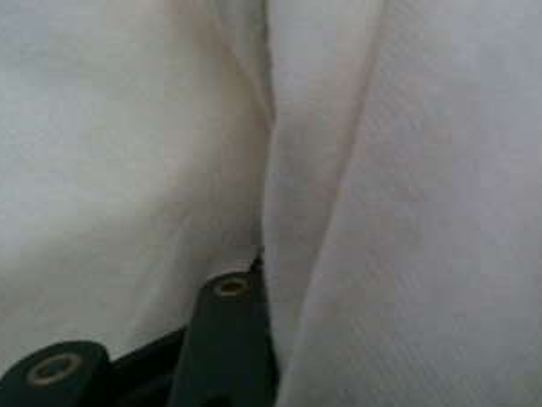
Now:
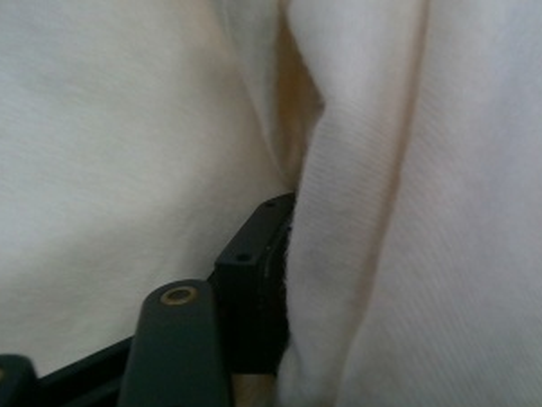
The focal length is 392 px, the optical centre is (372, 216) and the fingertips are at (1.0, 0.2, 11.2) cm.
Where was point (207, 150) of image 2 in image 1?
[205, 134]
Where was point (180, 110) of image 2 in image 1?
[174, 88]
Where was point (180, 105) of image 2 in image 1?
[174, 81]
